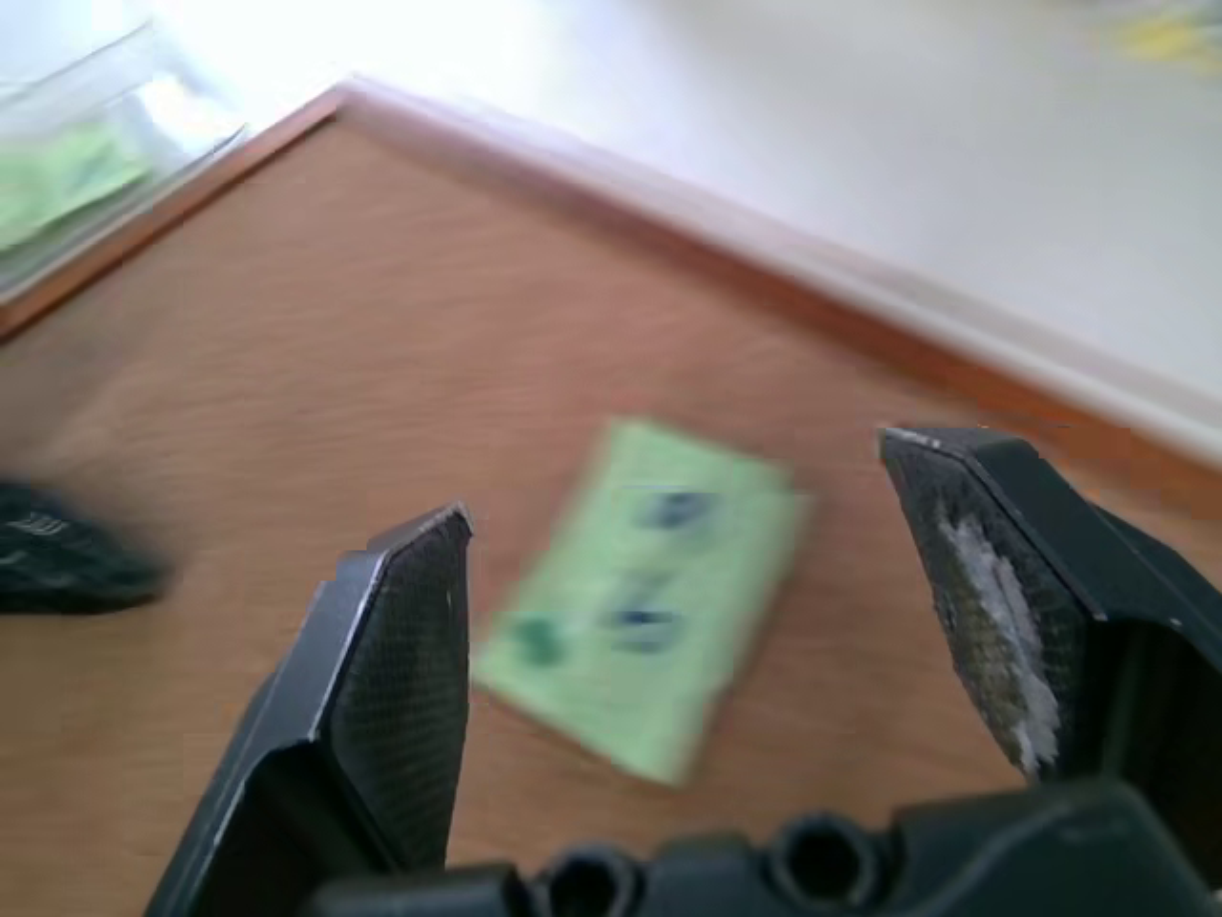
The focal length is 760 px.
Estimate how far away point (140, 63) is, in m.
0.346
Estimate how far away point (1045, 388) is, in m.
0.209
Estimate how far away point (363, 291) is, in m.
0.244
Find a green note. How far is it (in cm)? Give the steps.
Location: (625, 631)
Edges: (571, 735), (716, 445)
Apparent size = √((716 - 571)² + (735 - 445)²) = 324 px
Physical size ≈ 8.2 cm
Distance from the camera = focal length · physical size / apparent size = 760 · 8.2 / 324 = 19.2 cm
